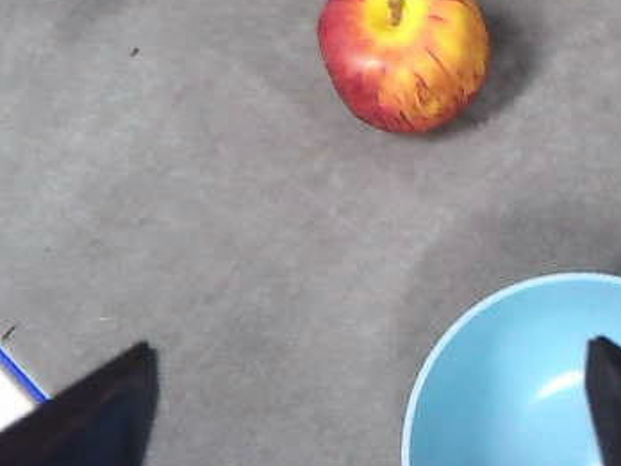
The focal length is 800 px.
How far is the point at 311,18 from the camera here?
41.4 centimetres

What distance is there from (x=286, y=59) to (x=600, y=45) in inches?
6.11

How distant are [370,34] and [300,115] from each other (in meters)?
0.076

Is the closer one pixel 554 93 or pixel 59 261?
pixel 554 93

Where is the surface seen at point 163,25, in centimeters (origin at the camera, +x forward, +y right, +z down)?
(44.0, -8.0, -11.3)

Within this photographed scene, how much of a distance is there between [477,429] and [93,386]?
220 millimetres

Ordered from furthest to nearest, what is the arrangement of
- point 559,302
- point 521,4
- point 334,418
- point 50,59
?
point 50,59
point 521,4
point 334,418
point 559,302

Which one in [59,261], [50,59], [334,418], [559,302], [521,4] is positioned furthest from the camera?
[50,59]

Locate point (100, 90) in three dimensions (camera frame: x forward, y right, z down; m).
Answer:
(0.437, -0.112, -0.077)

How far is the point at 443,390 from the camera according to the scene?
288 millimetres

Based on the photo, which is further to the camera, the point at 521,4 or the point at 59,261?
the point at 59,261

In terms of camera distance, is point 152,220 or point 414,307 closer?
point 414,307

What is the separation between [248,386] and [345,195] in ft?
0.313

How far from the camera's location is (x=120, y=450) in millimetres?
112

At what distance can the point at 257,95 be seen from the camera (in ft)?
1.338

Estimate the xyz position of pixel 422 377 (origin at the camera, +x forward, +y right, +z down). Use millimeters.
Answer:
(280, 39, 50)

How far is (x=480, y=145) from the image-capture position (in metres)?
0.362

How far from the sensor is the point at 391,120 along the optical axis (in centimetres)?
34.2

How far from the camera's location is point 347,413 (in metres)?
0.342

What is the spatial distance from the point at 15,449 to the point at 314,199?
0.291 m

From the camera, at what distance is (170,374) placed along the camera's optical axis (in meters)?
0.371

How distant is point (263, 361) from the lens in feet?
1.181

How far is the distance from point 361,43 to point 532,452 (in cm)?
17.6
